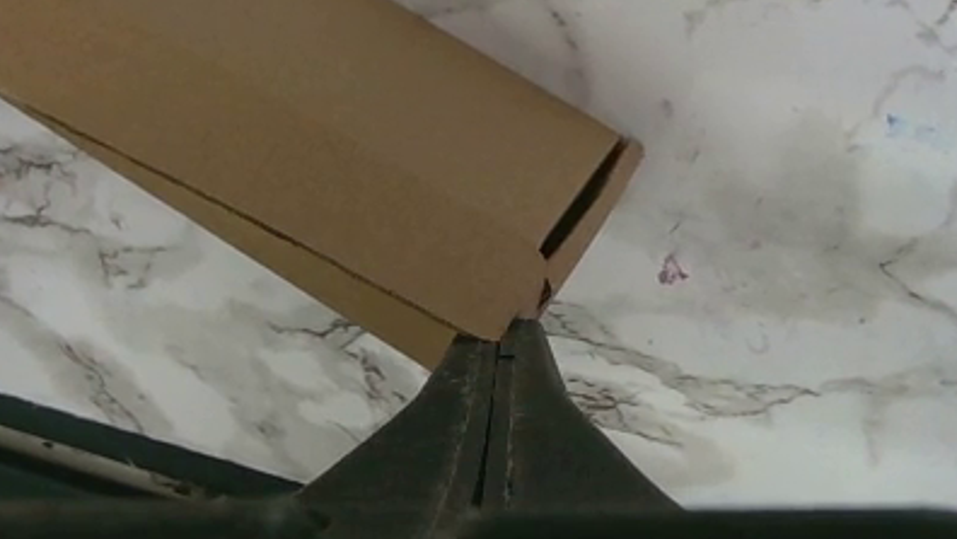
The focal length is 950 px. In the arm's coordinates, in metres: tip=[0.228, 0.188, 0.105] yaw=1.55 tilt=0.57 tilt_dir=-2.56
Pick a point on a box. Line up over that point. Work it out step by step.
Box: pixel (247, 102)
Where the gripper would land: (565, 256)
Gap right in the picture ≈ -0.050 m
Gap up in the picture ≈ 0.031 m
Picture right, in the arm's axes = (cos(yaw), sin(yaw)) = (cos(1.55), sin(1.55)) = (0.021, 1.000)
Picture up, in the arm's axes = (-sin(yaw), cos(yaw)) = (-1.000, 0.021)
Move = gap right × picture right + gap up × picture up = -0.050 × (0.021, 1.000) + 0.031 × (-1.000, 0.021) = (-0.032, -0.049) m
Goal = tip + move = (0.228, 0.188) + (-0.032, -0.049) = (0.196, 0.139) m
Distance to move = √((-0.032)² + (-0.049)²) = 0.059 m
Lined up before the move (within 0.02 m)? 0.059 ≥ 0.02, so no
